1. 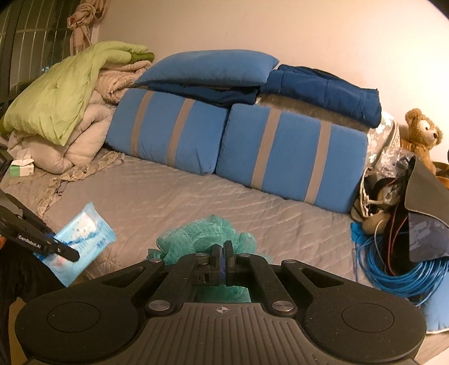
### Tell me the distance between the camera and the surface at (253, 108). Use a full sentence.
The surface at (253, 108) sits 0.768 m from the camera.

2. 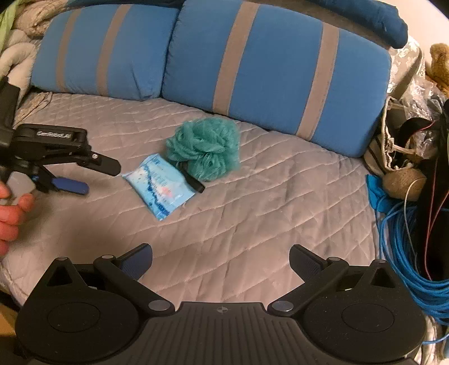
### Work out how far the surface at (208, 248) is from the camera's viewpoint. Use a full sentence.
The distance between the lens and the surface at (208, 248) is 0.258 m.

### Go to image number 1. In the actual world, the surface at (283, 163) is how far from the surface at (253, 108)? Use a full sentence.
The distance separating the surface at (283, 163) and the surface at (253, 108) is roughly 0.243 m.

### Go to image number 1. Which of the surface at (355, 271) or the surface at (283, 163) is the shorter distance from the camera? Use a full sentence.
Comparing how far the surface at (355, 271) and the surface at (283, 163) are from the camera, the nearer is the surface at (355, 271).

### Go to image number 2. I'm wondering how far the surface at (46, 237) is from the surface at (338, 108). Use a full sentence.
The 3D distance between the surface at (338, 108) and the surface at (46, 237) comes to 0.604 m.

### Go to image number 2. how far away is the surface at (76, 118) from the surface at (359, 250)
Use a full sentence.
The real-world distance between the surface at (359, 250) and the surface at (76, 118) is approximately 0.697 m.

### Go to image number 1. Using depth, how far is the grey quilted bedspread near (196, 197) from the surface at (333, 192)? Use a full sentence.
The Euclidean distance from the grey quilted bedspread near (196, 197) to the surface at (333, 192) measures 0.491 m.

